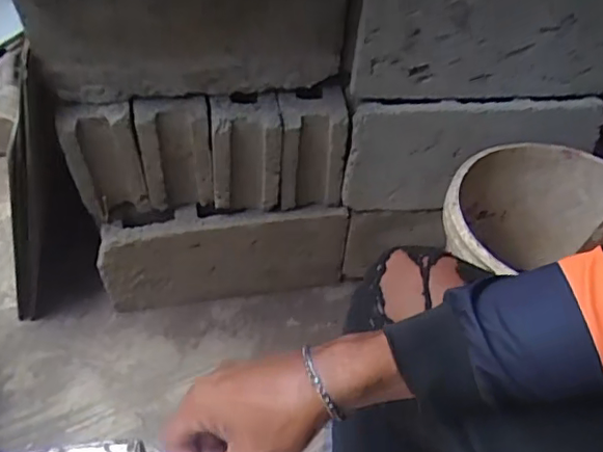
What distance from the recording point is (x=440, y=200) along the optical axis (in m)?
1.022

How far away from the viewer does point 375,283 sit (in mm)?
485

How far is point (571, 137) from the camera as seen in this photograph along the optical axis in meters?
0.952

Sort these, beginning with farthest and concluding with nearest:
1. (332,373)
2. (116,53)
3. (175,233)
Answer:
(175,233)
(116,53)
(332,373)

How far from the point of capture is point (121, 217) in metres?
0.997

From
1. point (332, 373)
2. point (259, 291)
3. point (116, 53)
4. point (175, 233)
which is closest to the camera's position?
point (332, 373)

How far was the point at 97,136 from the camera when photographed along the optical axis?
33.96 inches

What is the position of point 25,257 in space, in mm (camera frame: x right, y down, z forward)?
(-437, 49, 1017)

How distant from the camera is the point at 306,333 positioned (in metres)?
1.101

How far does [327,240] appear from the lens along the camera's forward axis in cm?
108.1

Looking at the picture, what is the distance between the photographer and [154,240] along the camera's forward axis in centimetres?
98.1

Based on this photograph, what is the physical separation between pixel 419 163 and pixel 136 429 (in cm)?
58.6

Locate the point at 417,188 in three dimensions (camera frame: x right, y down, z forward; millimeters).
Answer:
(190, -61, 989)

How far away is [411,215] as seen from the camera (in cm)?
104.2

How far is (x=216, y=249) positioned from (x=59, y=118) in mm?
314

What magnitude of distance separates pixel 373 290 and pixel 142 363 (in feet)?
2.139

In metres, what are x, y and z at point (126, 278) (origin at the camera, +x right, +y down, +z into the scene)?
(-0.287, 0.087, 1.041)

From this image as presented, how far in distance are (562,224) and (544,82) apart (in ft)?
0.771

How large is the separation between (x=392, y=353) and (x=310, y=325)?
2.398ft

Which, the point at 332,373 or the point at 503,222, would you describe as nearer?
the point at 332,373

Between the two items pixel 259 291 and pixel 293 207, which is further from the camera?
pixel 259 291

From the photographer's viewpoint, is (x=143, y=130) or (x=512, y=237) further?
(x=512, y=237)

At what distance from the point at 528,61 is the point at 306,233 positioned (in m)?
0.449
